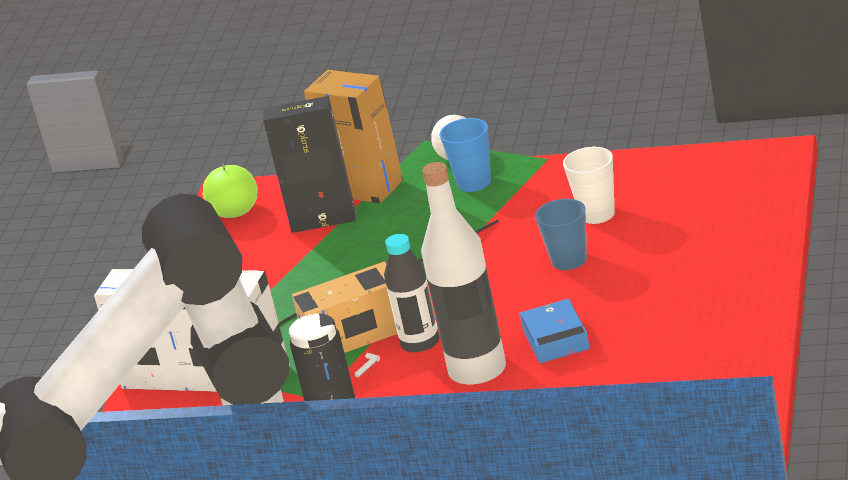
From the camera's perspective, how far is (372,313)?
11.811 feet

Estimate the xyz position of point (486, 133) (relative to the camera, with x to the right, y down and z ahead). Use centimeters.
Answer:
(8.8, -15.0, 386.7)

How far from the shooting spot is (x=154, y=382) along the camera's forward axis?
3616mm

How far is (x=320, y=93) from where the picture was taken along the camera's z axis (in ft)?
12.68

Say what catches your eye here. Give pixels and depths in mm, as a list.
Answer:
- box (361, 132): 3864 mm

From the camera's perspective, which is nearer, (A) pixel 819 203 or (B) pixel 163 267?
(B) pixel 163 267

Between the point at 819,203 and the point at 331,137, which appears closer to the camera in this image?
the point at 331,137

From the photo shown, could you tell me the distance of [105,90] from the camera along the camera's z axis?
630.4 cm

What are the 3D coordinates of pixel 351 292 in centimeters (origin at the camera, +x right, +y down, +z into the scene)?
(-9.5, 6.9, 359.4)

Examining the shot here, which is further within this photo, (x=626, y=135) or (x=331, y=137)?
(x=626, y=135)

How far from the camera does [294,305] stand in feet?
11.90

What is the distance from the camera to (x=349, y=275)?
142.92 inches

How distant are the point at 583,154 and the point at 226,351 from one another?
70.2 cm

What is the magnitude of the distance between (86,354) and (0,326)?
2.35m

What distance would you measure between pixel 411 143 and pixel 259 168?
0.33 m

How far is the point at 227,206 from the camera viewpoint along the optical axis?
3.93 meters

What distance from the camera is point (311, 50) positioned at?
628.1 centimetres

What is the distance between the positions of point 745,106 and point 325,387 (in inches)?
93.51
